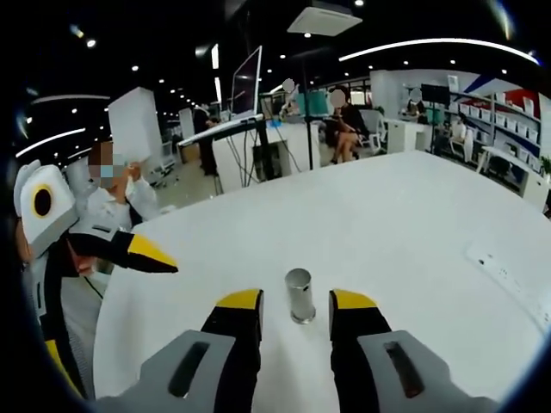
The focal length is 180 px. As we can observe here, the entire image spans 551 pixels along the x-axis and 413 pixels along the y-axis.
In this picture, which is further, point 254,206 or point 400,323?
point 254,206

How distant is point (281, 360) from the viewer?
0.121 m

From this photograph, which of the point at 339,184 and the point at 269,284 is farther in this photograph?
the point at 339,184

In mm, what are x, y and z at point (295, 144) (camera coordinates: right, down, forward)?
(105, -735, 1935)

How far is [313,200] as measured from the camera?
1.202 feet

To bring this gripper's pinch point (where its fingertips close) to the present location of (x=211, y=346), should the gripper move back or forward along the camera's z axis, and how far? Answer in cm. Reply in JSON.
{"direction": "back", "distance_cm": 7.4}

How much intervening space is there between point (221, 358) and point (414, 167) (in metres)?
0.660

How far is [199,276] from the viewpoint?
0.721 feet

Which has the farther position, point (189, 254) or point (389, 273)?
point (189, 254)

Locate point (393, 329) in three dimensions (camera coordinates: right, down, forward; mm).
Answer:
(103, 115, 126)

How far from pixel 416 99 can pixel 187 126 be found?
5795mm

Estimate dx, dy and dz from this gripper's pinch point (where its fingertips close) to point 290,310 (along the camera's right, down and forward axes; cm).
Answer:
(0.0, 4.2, 4.4)

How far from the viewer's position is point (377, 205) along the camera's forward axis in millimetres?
323

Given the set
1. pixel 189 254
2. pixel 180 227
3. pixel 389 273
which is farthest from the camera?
pixel 180 227

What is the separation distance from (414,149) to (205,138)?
3539 millimetres

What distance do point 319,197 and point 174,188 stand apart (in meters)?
3.373

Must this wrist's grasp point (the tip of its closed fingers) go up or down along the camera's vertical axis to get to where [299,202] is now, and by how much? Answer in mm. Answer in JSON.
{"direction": "up", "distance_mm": 77}

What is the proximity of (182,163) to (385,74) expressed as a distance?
5968 millimetres

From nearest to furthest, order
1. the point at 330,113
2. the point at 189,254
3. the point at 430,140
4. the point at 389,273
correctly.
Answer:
the point at 389,273, the point at 189,254, the point at 330,113, the point at 430,140

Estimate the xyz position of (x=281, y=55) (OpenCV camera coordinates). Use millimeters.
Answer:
(-105, -3740, 3230)

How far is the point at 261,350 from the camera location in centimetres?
13.1

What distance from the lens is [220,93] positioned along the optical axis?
145.29 inches

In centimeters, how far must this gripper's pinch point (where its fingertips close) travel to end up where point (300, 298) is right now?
1.4

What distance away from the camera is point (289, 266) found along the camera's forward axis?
225 mm

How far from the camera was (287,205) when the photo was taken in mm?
362

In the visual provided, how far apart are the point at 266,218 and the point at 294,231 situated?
0.067m

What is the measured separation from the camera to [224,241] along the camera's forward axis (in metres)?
0.285
